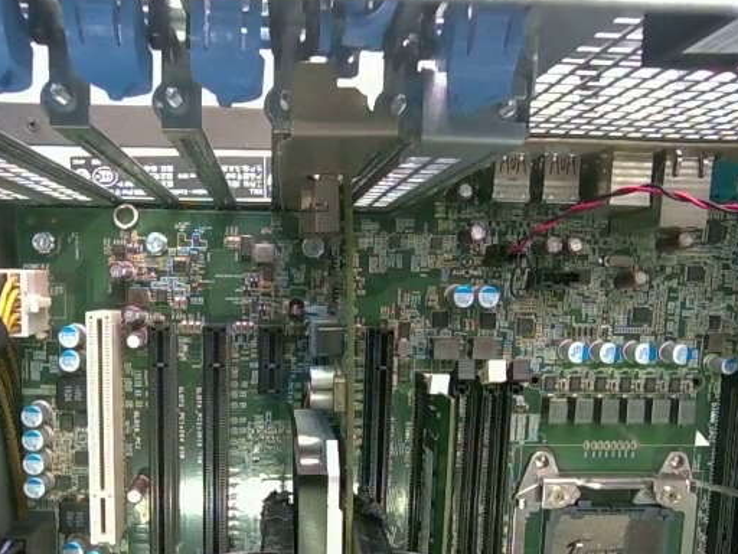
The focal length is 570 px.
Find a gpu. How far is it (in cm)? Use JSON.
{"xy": [322, 495], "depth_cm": 13.4}
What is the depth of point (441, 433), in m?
0.20
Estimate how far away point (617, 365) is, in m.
0.22
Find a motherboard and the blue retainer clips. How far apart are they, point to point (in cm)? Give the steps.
Motherboard: at (252, 279), depth ≈ 21.3 cm
Blue retainer clips: at (224, 39), depth ≈ 8.9 cm
Gap in the image plane ≈ 2.4 cm
Depth gap = 21.3 − 8.9 = 12.4 cm
Distance = √(gap in the image plane² + depth gap²) = √(2.4² + 12.4²) = 12.6 cm
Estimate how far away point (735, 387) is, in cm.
22.3
